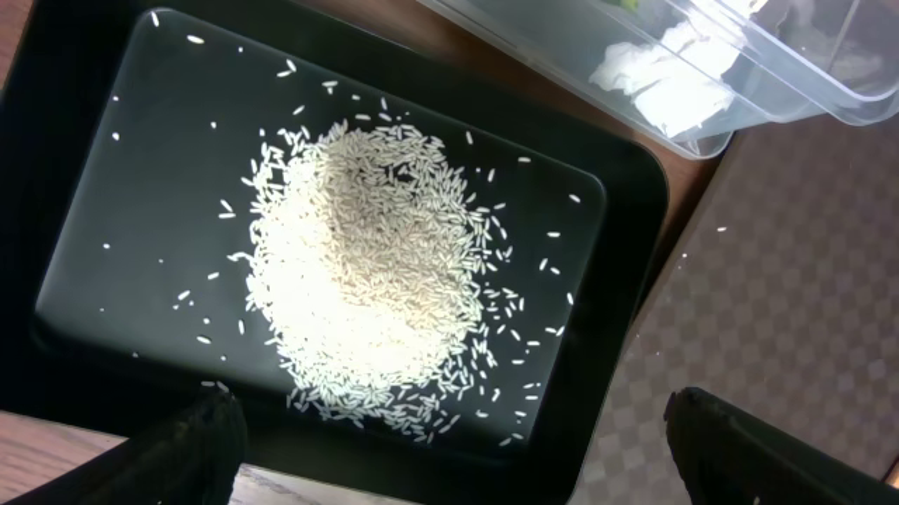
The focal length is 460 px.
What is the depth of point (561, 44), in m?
0.217
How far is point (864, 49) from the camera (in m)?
0.182
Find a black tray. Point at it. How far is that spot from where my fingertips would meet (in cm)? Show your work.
Where the fingertips would meet: at (448, 415), depth ≈ 9.5 cm
Black tray: at (89, 387), depth ≈ 20.0 cm
Ahead = object depth - fingertip depth = 20.0 - 9.5 = 10.5 cm
Right of the fingertips ≈ -16.1 cm
Down from the fingertips ≈ 2.6 cm
Straight-line distance = √(ahead² + right² + down²) = √(10.5² + (-16.1)² + 2.6²) = 19.4 cm
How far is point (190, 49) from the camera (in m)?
0.211
